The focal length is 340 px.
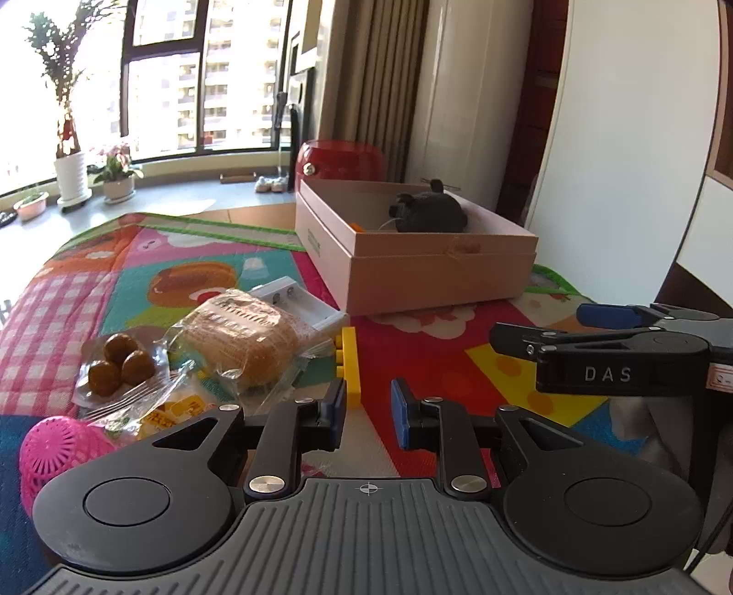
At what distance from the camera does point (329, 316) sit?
253 mm

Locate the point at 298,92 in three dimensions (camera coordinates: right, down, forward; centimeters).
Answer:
(-35.6, -103.6, 145.6)

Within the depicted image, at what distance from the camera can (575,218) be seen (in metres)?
0.739

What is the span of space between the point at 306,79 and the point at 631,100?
128.5cm

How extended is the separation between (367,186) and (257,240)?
15.2 centimetres

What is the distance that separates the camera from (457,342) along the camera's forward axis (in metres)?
0.270

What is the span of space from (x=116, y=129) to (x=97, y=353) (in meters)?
2.988

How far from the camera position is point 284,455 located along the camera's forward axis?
6.9 centimetres

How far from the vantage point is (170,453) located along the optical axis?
63 millimetres

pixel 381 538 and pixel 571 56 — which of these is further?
pixel 571 56

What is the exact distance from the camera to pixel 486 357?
0.851 ft

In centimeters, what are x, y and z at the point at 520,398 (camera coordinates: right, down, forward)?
(10.9, 7.0, 22.5)

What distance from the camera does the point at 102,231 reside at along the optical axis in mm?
361

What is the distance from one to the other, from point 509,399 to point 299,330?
0.503ft

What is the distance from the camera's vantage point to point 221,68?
84.07 inches

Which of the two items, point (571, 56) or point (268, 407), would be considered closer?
point (268, 407)

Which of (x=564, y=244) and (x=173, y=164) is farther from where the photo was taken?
(x=173, y=164)

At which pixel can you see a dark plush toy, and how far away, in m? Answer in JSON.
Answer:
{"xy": [428, 212], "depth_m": 0.380}
